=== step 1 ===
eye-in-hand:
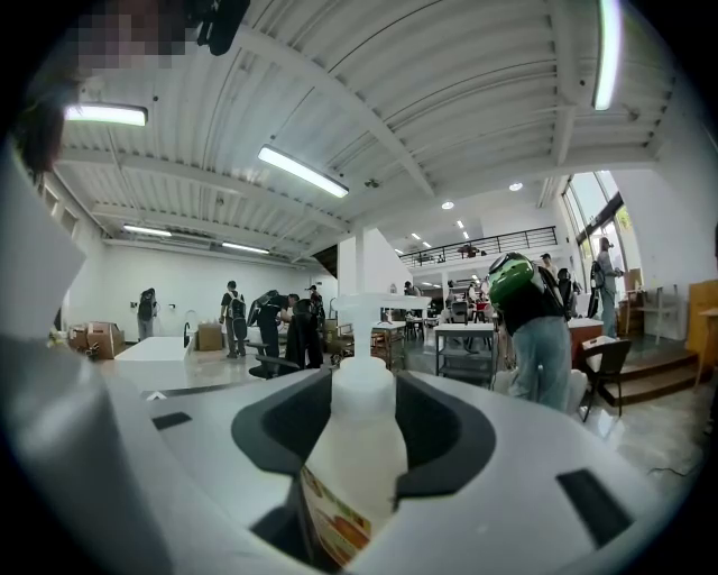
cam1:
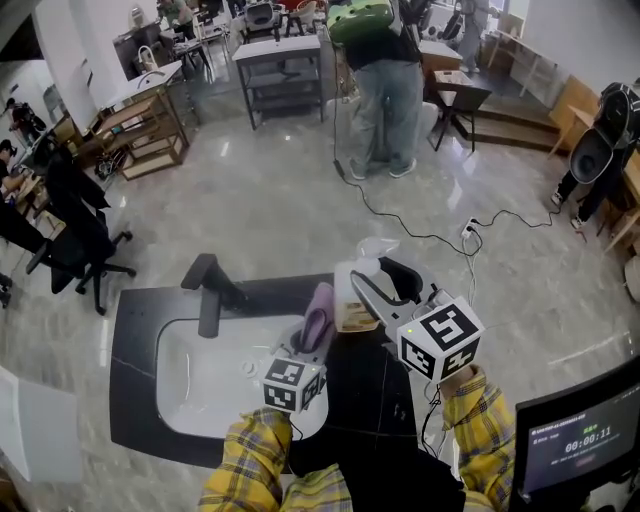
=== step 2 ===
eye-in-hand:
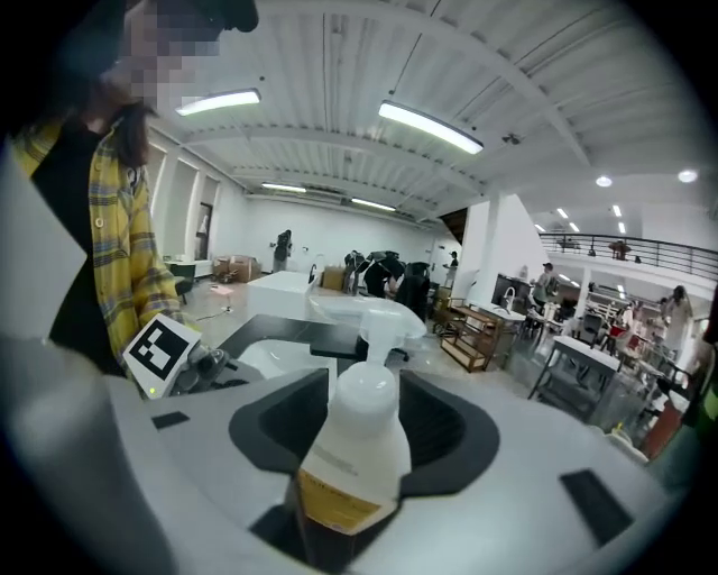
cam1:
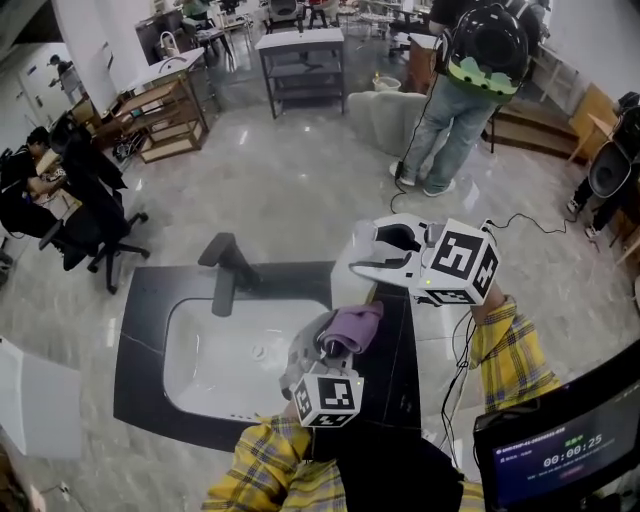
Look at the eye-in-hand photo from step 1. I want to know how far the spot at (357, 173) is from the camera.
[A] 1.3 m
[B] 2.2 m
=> B
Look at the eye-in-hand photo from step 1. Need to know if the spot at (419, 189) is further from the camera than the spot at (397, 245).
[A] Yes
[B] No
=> B
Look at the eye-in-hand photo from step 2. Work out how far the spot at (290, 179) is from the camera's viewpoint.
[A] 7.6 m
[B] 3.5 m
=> B
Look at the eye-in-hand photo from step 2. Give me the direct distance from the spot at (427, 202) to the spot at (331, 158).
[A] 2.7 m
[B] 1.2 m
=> A
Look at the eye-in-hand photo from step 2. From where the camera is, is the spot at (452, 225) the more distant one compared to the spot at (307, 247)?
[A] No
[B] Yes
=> A
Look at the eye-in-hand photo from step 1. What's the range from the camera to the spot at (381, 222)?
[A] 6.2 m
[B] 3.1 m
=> B
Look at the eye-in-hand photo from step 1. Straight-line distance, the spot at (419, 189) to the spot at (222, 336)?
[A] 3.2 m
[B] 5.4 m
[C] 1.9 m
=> B
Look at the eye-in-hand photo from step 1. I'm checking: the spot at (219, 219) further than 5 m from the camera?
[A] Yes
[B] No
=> B
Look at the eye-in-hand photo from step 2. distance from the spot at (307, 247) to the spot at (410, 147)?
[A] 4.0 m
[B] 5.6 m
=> A
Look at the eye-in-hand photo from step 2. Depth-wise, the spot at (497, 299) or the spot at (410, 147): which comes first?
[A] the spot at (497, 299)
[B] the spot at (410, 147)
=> B
